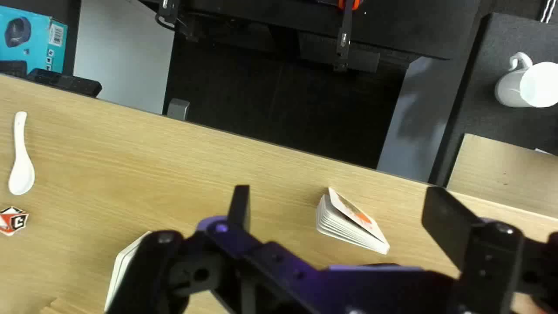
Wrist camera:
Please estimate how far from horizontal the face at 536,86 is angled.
9°
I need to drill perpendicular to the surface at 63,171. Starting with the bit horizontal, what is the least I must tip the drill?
90°
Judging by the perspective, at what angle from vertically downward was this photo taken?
9°
